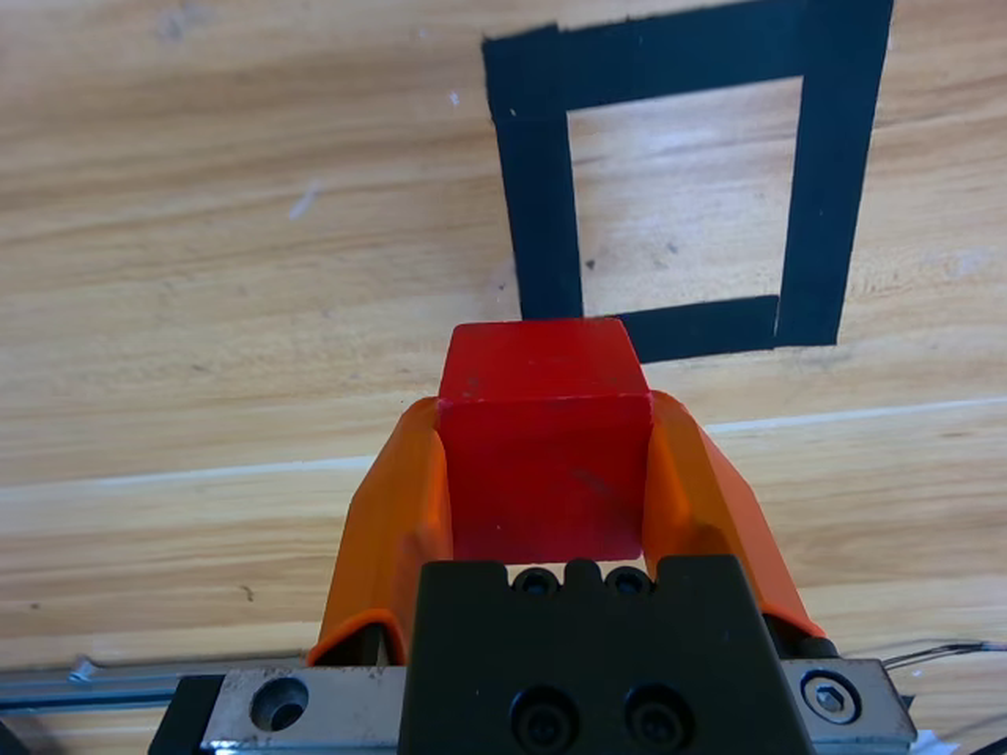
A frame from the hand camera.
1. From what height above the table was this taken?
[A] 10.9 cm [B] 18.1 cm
[B]
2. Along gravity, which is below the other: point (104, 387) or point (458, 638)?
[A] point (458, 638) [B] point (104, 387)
[B]
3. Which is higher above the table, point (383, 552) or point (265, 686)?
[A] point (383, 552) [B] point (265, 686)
[B]
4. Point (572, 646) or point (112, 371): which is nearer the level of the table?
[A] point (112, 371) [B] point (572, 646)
[A]
